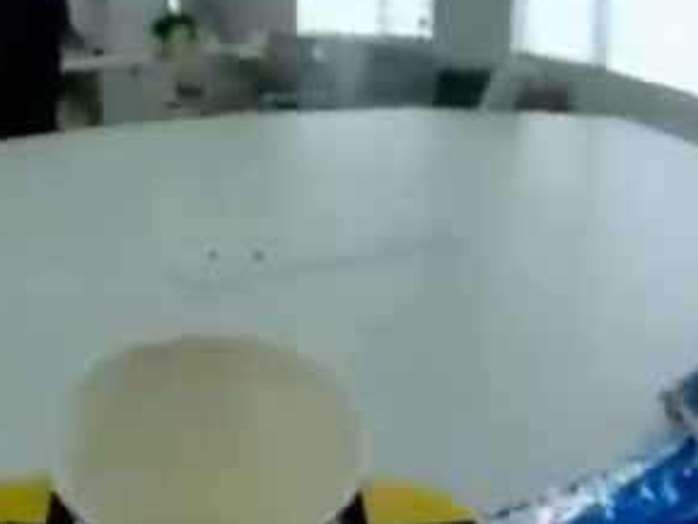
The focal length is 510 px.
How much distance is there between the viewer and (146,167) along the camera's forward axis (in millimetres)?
562

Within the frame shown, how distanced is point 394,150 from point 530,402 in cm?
53.2

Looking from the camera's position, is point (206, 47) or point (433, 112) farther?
point (206, 47)

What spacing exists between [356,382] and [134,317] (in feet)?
0.430

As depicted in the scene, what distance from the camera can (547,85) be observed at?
2.530 meters

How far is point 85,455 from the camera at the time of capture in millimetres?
89

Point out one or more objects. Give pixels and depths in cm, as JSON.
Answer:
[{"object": "white table", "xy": [375, 252], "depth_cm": 39.0}]

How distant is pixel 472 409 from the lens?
237 millimetres

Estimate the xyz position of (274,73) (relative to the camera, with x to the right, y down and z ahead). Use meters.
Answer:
(-0.397, -1.100, 2.844)

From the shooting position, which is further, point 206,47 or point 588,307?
point 206,47

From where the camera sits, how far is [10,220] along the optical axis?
0.385 m

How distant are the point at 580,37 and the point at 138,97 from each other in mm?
2461

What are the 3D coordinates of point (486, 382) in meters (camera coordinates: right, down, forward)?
(0.074, 0.061, 0.257)

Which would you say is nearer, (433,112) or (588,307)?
(588,307)

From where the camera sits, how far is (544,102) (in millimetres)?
2553

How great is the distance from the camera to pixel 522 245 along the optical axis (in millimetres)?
440

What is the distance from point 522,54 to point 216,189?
2617mm

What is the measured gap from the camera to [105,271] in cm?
31.7
